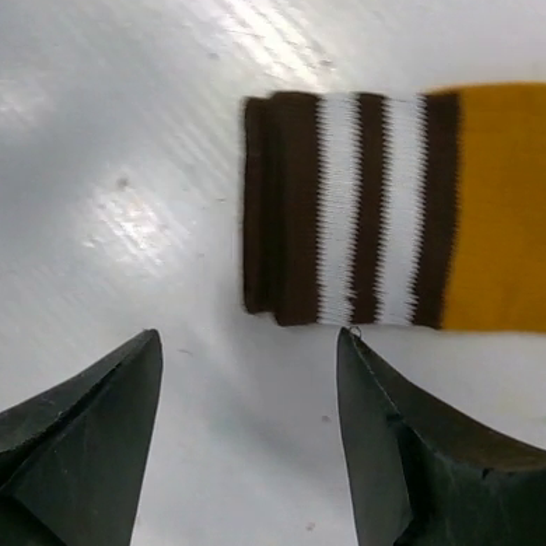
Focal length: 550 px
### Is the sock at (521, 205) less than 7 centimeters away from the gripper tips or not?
No.

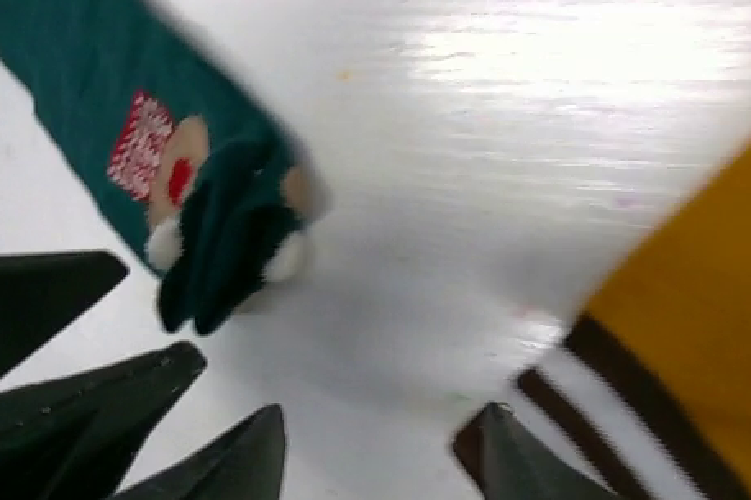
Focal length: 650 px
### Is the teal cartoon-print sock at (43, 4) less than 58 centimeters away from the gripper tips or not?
Yes.

